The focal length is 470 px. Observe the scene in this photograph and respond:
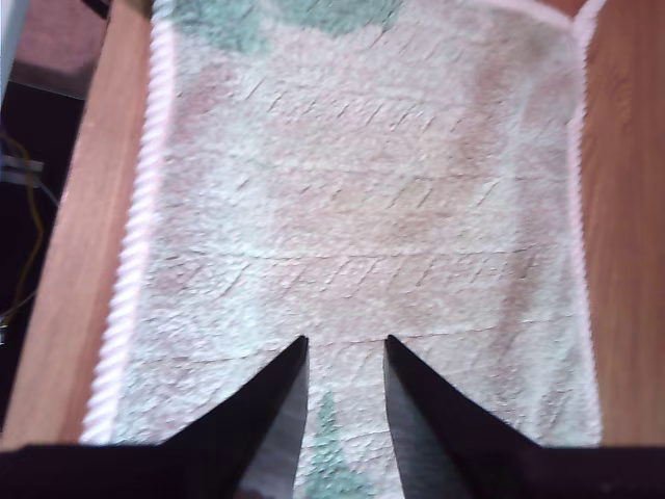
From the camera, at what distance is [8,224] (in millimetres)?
644

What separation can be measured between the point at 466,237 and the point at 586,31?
193mm

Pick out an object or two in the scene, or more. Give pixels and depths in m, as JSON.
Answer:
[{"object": "towel", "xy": [364, 187], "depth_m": 0.240}]

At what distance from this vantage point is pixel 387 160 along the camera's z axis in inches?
9.67

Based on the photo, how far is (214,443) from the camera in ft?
0.25

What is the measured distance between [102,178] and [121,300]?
0.05 m

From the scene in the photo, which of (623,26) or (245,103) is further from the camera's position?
(623,26)

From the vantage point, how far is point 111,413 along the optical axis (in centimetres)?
18.3

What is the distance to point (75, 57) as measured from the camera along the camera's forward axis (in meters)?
0.78

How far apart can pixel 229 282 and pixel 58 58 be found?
30.28 inches

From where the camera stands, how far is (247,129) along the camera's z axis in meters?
0.22

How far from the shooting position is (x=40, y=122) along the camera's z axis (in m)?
0.68

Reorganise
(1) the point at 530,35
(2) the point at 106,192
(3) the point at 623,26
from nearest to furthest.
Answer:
(2) the point at 106,192, (1) the point at 530,35, (3) the point at 623,26

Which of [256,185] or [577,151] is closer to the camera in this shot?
[256,185]

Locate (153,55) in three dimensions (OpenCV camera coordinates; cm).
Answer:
(-8.2, -8.7, 20.9)

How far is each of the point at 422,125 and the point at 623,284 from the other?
176mm

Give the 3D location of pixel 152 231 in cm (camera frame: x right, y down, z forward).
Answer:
(-7.9, -0.9, 19.8)

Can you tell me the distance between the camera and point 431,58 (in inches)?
10.57
